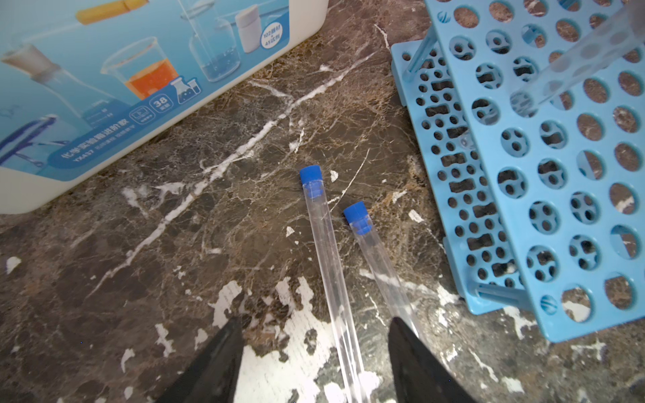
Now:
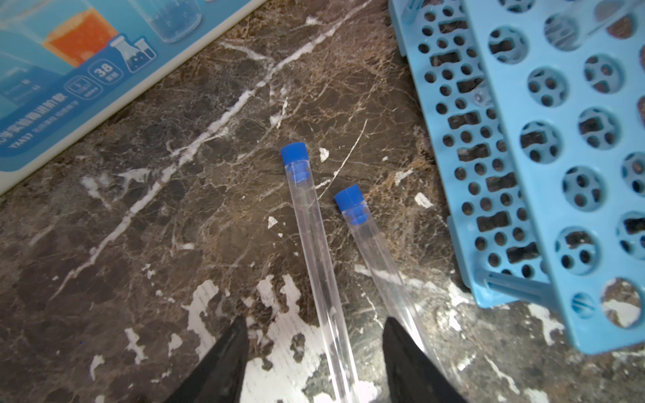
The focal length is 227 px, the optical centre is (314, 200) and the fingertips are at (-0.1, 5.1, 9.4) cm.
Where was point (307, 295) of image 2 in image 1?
[319, 295]
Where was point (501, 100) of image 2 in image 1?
[479, 149]
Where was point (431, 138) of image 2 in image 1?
[427, 172]
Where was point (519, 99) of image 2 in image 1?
[495, 151]
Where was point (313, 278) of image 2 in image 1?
[325, 280]
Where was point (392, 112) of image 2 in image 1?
[389, 143]
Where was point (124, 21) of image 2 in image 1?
[185, 67]
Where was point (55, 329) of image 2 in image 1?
[90, 324]
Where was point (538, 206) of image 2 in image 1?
[512, 229]
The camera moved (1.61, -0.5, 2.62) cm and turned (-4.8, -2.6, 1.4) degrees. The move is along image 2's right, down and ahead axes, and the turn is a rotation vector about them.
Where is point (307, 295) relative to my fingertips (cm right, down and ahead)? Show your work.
In image 1: (319, 295)
Lens distortion: small
Without the rotation = (319, 295) rotated by (4.8, 2.6, -1.4) degrees = (331, 273)
Parallax in x = 331 − 307 = 24 px
Pixels from centre = 331 − 314 = 17 px
Depth = (focal length × move right − pixels from centre × move ahead) / parallax = (227 × 1.61 − 17 × 2.62) / 24 = (365.47 − 44.54) / 24 = 320.93 / 24 = 13.4 cm
Right of the camera ≈ -0.4 cm
Down from the camera ≈ 5.2 cm
Offset = (right, down, depth) − fingertips = (-0.4, 5.2, 13.4) − (-0.1, 5.1, 9.4) = (-0.3, 0.1, 4.0) cm
Would the fingertips close on that exact spot? no
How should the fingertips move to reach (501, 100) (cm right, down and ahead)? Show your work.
In image 1: (479, 149)
Lens distortion: small, but non-square pixels can throw off triangulation
Depth by eye ≈ 8.9 cm
Right of the camera ≈ 7.4 cm
Down from the camera ≈ -3.7 cm
Offset = (right, down, depth) − fingertips = (7.4, -3.7, 8.9) − (-0.1, 5.1, 9.4) = (7.5, -8.8, -0.5) cm
Would the fingertips close on that exact spot? no
